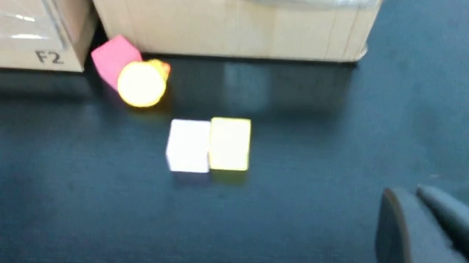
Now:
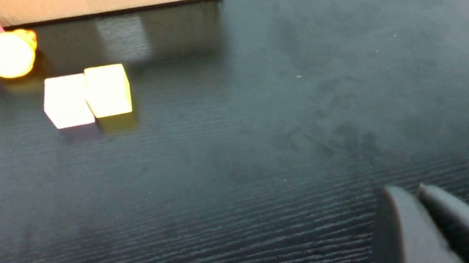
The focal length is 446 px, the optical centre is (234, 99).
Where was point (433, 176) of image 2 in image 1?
out of view
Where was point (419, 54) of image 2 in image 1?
out of view
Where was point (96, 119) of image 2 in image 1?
[210, 170]
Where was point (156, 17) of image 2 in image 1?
[287, 72]
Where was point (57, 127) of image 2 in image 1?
[171, 170]
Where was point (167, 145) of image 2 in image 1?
[278, 218]
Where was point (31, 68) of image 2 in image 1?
[157, 100]
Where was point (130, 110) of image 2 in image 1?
[245, 168]
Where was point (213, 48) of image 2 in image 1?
[343, 120]
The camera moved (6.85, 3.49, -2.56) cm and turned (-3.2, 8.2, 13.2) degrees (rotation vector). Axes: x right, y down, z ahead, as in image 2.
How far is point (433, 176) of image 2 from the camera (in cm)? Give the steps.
Same point in image 1: out of view, so can't triangulate
Depth by eye ≈ 42.2 cm
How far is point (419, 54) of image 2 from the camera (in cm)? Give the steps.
Same point in image 1: out of view, so can't triangulate
Depth by eye ≈ 49.9 cm
